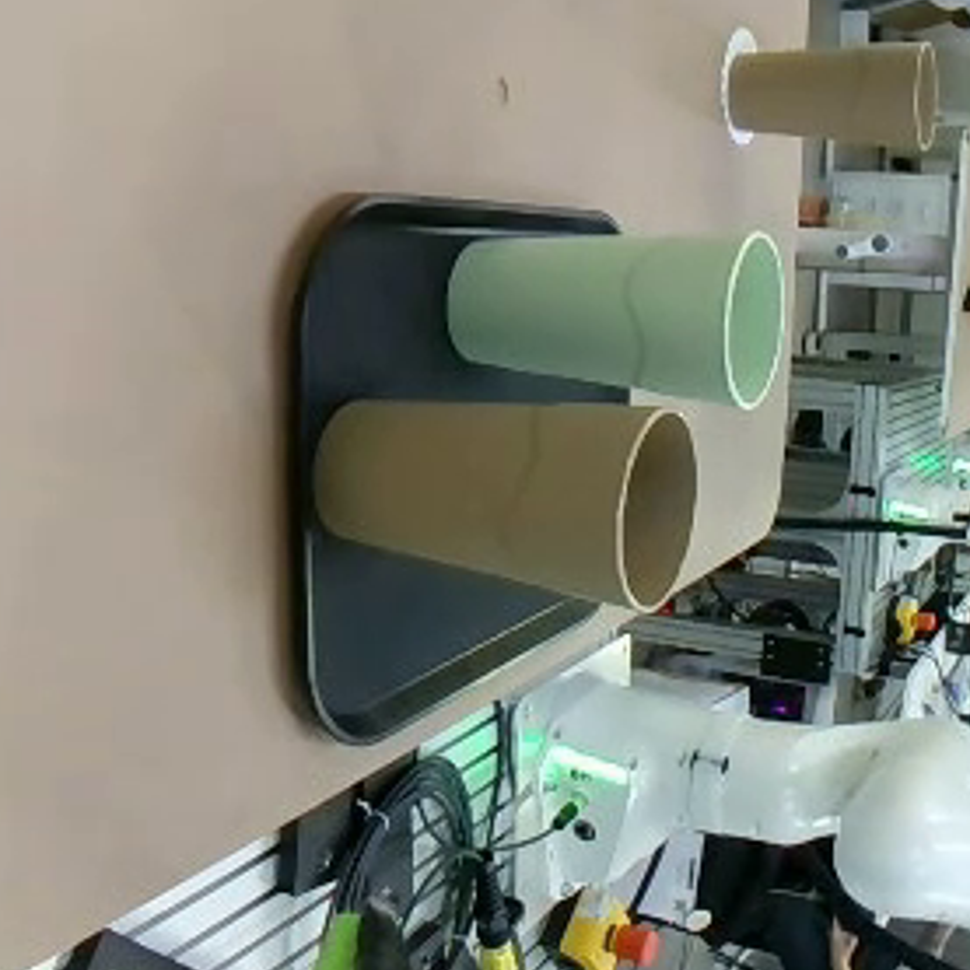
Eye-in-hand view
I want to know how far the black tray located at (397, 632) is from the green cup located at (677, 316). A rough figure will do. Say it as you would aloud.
nine inches
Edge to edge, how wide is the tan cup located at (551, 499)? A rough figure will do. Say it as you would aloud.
three inches
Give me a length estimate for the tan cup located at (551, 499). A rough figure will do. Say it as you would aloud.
seven inches
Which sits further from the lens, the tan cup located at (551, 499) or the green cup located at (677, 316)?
the green cup
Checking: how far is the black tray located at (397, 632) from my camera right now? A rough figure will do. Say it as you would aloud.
twenty-five inches
